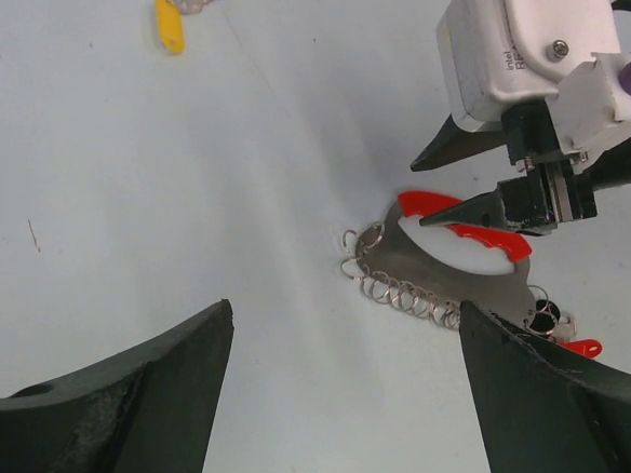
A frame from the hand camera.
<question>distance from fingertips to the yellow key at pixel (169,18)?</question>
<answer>314 mm</answer>
